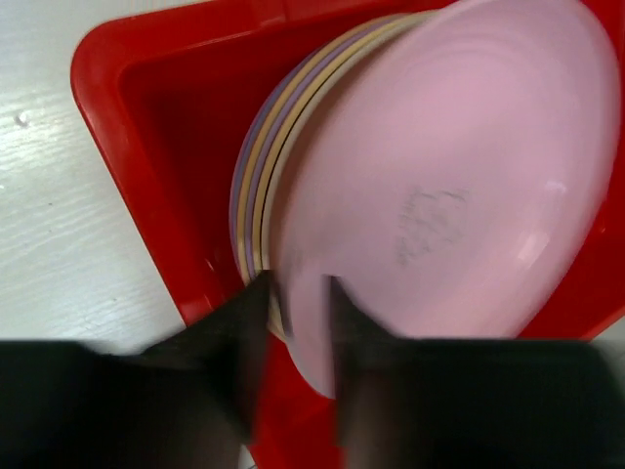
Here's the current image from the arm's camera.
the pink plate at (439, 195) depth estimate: 19.8 cm.
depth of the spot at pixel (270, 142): 16.0 cm.
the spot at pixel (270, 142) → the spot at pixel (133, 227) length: 10.1 cm.
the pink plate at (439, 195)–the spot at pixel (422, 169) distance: 2.2 cm.
